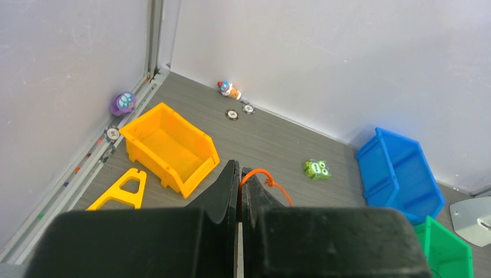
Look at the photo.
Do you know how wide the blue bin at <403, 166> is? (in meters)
0.198 meters
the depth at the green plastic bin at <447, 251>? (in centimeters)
62.8 centimeters
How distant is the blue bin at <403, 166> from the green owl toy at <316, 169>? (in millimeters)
309 millimeters
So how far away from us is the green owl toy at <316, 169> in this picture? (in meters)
0.671 meters
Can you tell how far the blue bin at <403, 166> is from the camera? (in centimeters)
76.3 centimeters
